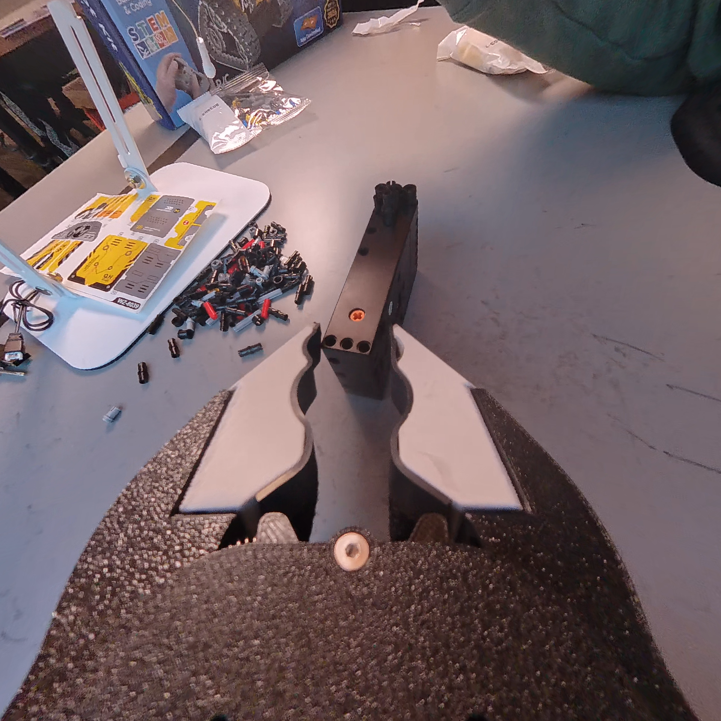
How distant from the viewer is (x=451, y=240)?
0.230 meters

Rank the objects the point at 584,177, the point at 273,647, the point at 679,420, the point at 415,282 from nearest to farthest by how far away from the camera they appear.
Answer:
the point at 273,647
the point at 679,420
the point at 415,282
the point at 584,177

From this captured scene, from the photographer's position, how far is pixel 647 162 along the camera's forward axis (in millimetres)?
235

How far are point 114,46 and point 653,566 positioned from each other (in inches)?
24.09

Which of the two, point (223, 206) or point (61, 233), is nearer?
point (223, 206)

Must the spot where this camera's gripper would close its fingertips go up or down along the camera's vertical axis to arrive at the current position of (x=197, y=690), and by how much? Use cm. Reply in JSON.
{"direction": "down", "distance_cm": 5.6}

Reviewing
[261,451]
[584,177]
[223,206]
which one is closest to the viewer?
[261,451]

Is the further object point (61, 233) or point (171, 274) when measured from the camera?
point (61, 233)

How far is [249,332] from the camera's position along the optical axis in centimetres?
21.9

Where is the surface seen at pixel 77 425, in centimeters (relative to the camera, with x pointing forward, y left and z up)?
(20.4, 19.1, -4.4)

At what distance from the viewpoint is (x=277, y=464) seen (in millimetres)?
72

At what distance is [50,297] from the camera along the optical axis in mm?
265

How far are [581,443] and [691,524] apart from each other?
0.159 ft

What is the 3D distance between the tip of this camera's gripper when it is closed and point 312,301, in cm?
8.4

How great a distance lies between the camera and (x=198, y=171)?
327 mm

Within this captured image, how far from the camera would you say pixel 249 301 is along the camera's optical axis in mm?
223

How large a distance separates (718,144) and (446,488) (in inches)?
12.78

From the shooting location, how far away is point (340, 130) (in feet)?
1.075

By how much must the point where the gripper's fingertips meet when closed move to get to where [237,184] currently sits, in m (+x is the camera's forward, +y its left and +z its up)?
(0.151, 0.124, 0.162)

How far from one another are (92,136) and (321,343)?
9.135 ft

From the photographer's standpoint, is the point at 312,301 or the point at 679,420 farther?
the point at 312,301

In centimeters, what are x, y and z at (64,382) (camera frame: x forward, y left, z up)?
(22.3, 21.8, -1.6)

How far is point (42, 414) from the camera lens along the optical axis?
213 mm

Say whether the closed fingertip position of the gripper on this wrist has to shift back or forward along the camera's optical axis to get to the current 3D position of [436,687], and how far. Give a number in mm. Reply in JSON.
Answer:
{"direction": "back", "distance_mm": 114}

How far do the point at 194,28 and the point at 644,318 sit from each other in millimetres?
519

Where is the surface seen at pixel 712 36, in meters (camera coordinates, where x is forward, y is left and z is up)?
(0.231, -0.269, 0.248)

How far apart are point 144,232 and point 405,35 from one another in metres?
0.441
